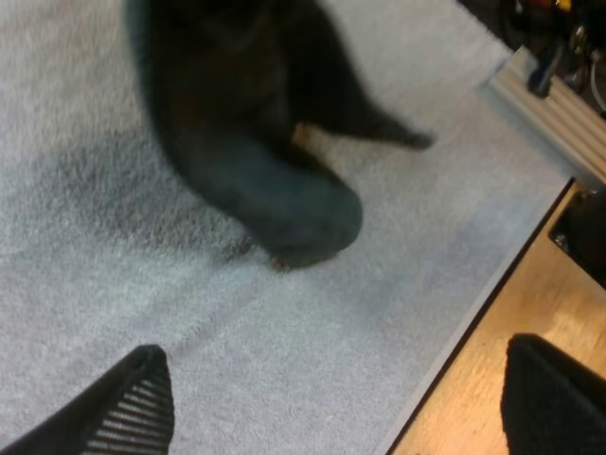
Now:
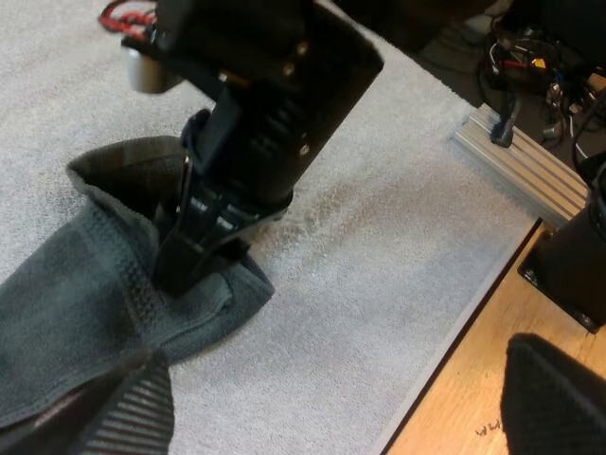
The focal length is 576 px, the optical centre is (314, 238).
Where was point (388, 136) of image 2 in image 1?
[418, 80]
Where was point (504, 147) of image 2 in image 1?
[540, 97]
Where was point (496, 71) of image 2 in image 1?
[520, 8]
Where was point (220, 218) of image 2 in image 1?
moved
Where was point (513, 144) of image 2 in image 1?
[550, 95]
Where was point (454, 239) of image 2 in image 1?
[484, 198]
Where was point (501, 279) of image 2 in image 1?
[530, 243]
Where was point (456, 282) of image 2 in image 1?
[485, 246]
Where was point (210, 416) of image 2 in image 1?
[226, 386]
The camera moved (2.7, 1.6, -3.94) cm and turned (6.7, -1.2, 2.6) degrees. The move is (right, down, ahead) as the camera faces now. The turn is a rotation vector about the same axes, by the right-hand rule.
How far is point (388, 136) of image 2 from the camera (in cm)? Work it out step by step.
Same point in image 1: (418, 80)
Lens distortion: small
Without the rotation = (418, 80) rotated by (-6.7, 1.2, -2.6) degrees = (422, 145)
Shift in x = 422 - 388 = 34 px
Pixels from centre = 422 - 314 = 108 px
Depth = (focal length * move right - pixels from centre * move ahead) / shift = (576 * 2.7 - 108 * (-3.94)) / 34 = (1555.2 - (-425.52)) / 34 = 1980.72 / 34 = 58.3 cm
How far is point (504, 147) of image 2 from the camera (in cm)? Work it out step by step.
Same point in image 1: (540, 97)
Lens distortion: small
Without the rotation = (540, 97) rotated by (-6.7, 1.2, -2.6) degrees = (544, 156)
Shift in x = 544 - 504 = 40 px
Pixels from centre = 544 - 314 = 230 px
Depth = (focal length * move right - pixels from centre * move ahead) / shift = (576 * 2.7 - 230 * (-3.94)) / 40 = (1555.2 - (-906.2)) / 40 = 2461.4 / 40 = 61.5 cm
